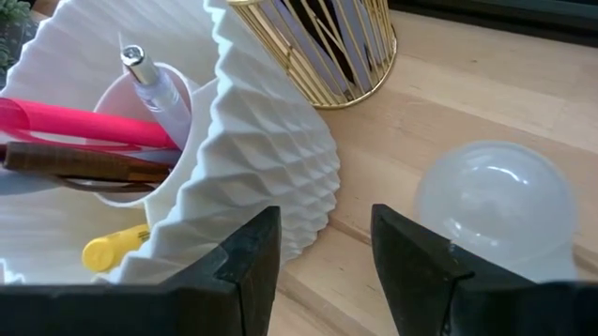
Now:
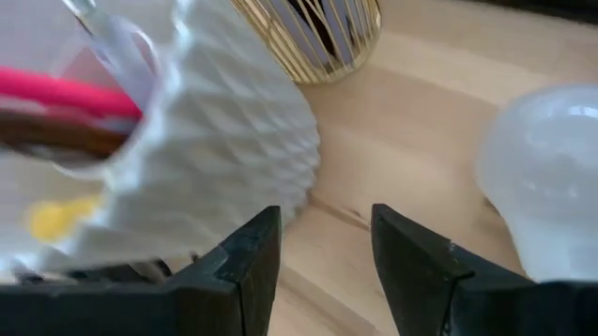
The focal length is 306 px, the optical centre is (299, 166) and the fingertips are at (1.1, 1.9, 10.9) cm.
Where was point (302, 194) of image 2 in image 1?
[323, 218]
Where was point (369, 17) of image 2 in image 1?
[386, 44]
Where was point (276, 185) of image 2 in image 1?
[300, 211]
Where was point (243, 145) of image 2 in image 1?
[272, 175]
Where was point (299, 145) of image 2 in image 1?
[321, 171]
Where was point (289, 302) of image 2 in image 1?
[305, 318]
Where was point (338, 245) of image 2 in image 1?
[357, 266]
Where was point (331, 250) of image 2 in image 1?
[347, 268]
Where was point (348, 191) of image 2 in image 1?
[367, 213]
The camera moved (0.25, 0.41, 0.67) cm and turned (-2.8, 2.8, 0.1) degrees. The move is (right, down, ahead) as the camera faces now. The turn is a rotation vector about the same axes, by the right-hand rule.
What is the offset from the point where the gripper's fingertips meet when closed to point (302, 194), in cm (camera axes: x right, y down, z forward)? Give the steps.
In image 1: (323, 218)
Lens distortion: small
Without the rotation = (323, 218) rotated by (2.8, -2.8, -0.1) degrees = (308, 203)
Disparity in y = 203 - 194 = 9 px, too small to triangulate
Depth by eye: about 17.1 cm
Right of the camera = (x - centre x) * depth / focal length = (302 - 299) * 17.1 / 306 = 0.2 cm
Down from the camera = (y - centre y) * depth / focal length = (194 - 166) * 17.1 / 306 = 1.6 cm
From the fingertips = (right, down, depth) - fingertips = (0.2, 1.6, 17.1) - (1.1, 1.9, 10.9) = (-0.9, -0.3, 6.2) cm
Would closing now pinch that exact spot? no
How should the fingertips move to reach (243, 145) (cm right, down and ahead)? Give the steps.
In image 1: (272, 175)
Lens distortion: small, but the parallax is too slight for a reliable depth
Depth by eye: about 10.8 cm
Right of the camera = (x - centre x) * depth / focal length = (243 - 299) * 10.8 / 306 = -2.0 cm
Down from the camera = (y - centre y) * depth / focal length = (145 - 166) * 10.8 / 306 = -0.7 cm
From the fingertips = (right, down, depth) - fingertips = (-2.0, -0.7, 10.8) - (1.1, 1.9, 10.9) = (-3.1, -2.6, -0.1) cm
Would closing now pinch that exact spot? no
